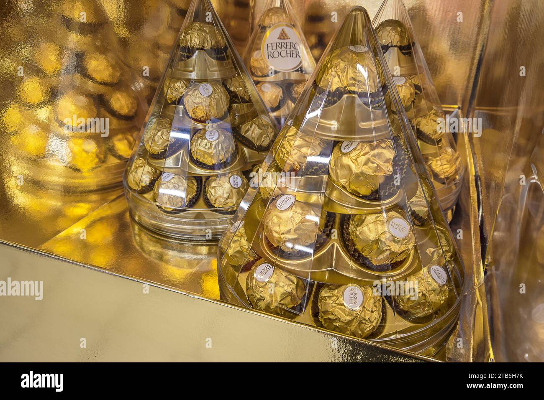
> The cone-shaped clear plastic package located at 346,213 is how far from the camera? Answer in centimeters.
35.1 cm
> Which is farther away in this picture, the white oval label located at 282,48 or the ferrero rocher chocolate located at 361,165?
the white oval label
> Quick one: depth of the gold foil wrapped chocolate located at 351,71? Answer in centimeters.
34.2 cm
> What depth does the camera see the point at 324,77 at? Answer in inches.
13.8 in
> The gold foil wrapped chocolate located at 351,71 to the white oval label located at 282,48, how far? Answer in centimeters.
22.4 cm
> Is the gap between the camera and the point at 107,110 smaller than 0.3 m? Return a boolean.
false
